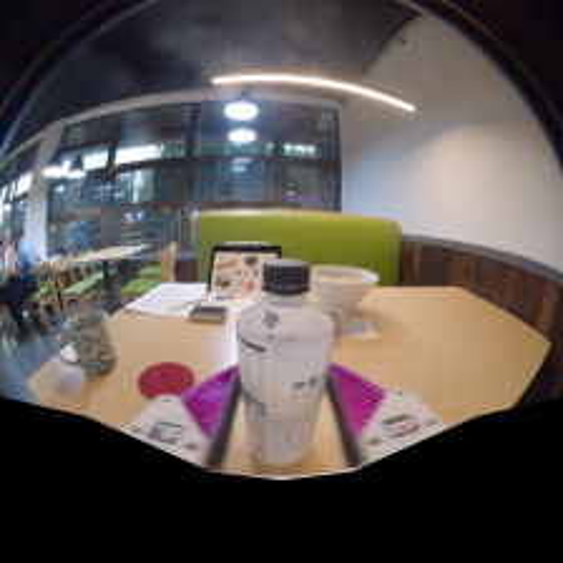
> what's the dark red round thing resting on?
It's lying on the light wooden table.
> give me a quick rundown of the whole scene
It looks like a cafe or canteen, with a light wooden table in front holding a bottle, a bowl, a speckled mug, papers and a laptop-like screen covered in stickers. Behind it is a green upholstered bench, with big dark-framed windows at the back. More tables, chairs with green seats and a seated person are off to the left.
> What depth would a depth sensor at the camera report for the point at 245,340, in meters?
Around 0.11 m.
> is the light wooden table at pixel 428,322 behind the green upholstered bench at pixel 315,245 depth-wise
Answer yes or no.
No.
> Is the point at 250,172 nearer the camera than the point at 297,297, or is it the reverse?
The point at 297,297.
